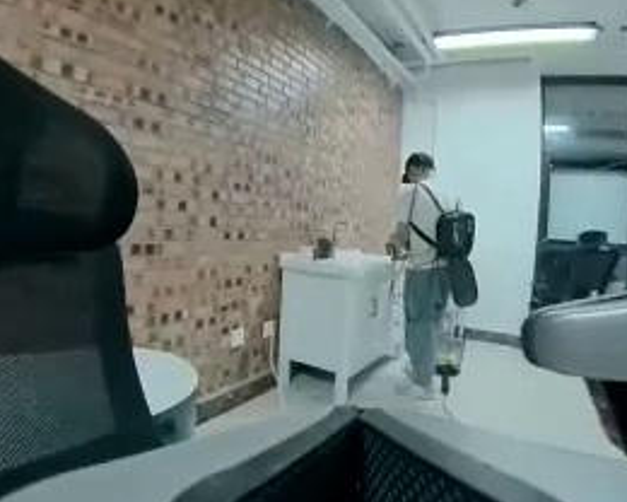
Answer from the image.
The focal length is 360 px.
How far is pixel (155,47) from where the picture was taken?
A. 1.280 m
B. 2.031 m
A
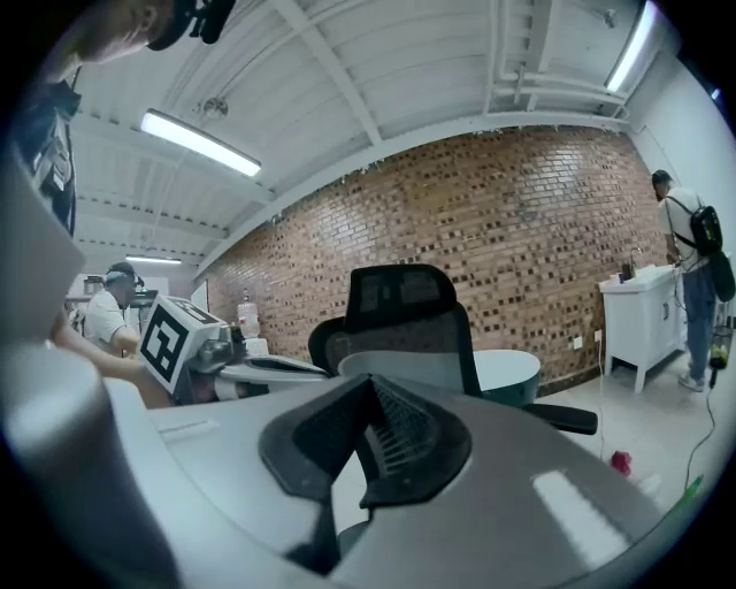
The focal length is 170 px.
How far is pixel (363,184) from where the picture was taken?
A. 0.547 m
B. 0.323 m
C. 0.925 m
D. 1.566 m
D
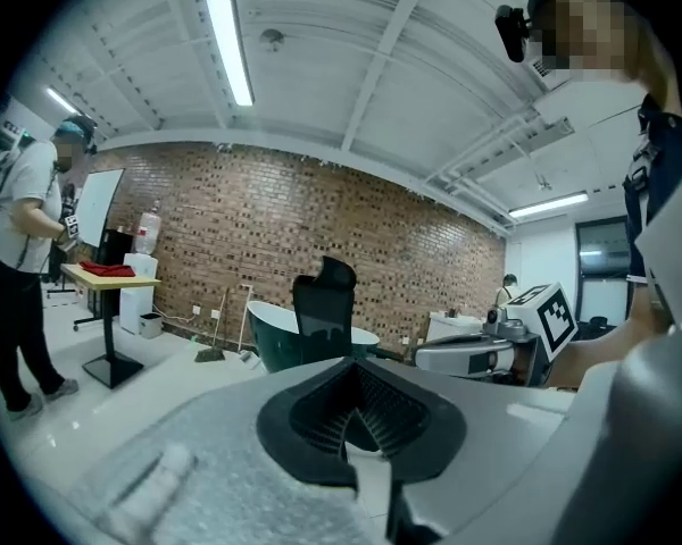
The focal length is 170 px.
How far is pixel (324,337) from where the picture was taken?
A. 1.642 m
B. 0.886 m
B
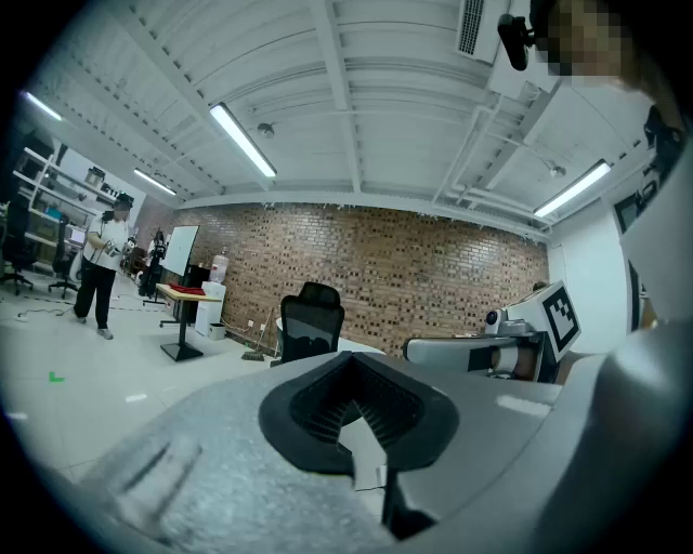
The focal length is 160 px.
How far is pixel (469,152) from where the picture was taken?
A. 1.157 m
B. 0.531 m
A
